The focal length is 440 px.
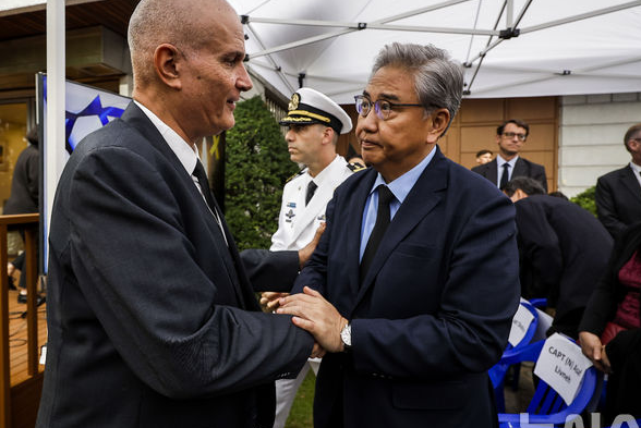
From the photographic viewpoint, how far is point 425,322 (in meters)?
1.26

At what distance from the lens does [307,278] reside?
1.65m

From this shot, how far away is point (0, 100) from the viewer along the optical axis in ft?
22.5

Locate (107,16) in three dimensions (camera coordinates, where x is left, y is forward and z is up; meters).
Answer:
(2.43, 4.93, 2.25)

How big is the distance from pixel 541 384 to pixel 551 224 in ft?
4.84

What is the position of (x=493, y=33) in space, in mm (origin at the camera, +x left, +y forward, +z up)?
(-1867, 4737, 1957)

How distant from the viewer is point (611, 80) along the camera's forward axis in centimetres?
707

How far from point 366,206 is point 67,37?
5239 mm

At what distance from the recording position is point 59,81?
6.54ft

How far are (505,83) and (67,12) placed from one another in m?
6.35

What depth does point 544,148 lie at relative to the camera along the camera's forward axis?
939 centimetres

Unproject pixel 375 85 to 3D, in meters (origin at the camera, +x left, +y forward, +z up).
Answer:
(-0.19, 1.49, 0.44)

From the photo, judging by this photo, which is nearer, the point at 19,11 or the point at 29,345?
the point at 29,345

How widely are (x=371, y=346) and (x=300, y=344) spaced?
23 centimetres

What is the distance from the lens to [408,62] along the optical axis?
145 centimetres

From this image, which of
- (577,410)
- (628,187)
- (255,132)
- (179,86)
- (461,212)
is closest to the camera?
(179,86)

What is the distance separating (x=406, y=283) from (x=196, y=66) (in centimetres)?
86

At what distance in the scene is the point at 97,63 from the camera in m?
5.12

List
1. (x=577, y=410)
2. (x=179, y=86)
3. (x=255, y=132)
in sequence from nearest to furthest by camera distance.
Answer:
(x=179, y=86)
(x=577, y=410)
(x=255, y=132)

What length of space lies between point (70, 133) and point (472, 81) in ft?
20.7

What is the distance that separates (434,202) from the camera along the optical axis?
4.56 feet

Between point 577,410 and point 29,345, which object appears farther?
point 29,345

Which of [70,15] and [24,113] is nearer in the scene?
[70,15]
